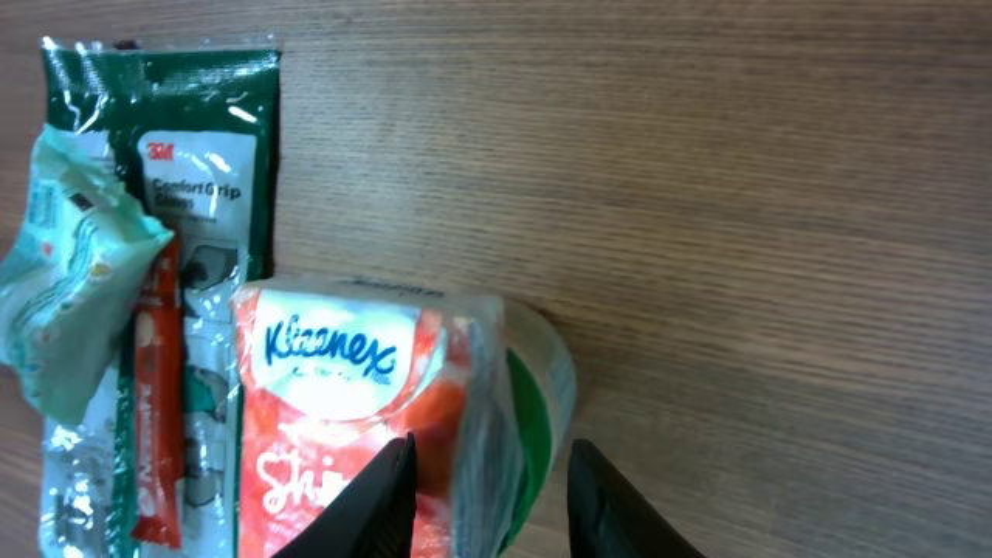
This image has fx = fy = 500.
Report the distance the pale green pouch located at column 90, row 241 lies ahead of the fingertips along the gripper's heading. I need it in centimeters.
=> 11.5
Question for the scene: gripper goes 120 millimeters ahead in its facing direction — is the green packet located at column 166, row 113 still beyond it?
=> Yes.
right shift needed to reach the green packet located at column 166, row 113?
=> No.
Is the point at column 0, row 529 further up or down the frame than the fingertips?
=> Down.
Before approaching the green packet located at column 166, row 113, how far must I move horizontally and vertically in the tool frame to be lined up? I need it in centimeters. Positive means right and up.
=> [-15.7, 4.3]
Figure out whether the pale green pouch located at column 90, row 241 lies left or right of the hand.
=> left
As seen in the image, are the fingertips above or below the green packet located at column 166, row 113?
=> Below.
